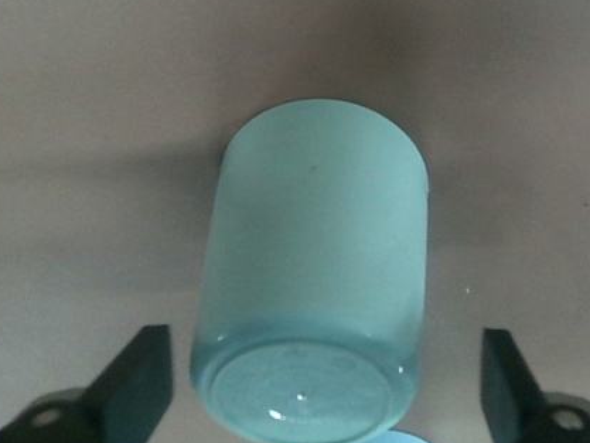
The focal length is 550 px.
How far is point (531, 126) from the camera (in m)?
0.19
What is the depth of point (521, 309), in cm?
23.8
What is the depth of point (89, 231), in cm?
21.1
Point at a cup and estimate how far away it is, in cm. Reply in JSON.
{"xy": [316, 255], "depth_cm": 13.8}
